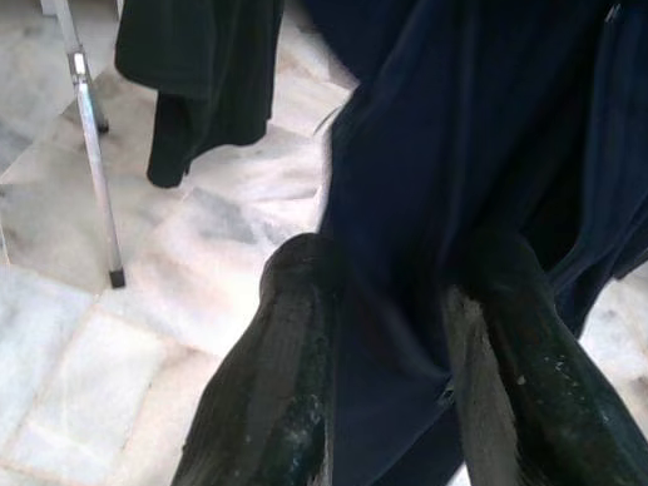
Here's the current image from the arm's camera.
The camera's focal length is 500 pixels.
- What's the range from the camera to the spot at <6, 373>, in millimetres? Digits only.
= 758
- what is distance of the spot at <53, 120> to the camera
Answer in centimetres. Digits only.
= 108.5
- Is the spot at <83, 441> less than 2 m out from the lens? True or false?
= True
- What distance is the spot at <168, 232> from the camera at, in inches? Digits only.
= 38.4
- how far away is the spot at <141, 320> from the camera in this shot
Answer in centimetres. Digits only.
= 85.0
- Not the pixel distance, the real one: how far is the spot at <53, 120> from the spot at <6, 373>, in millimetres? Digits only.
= 564
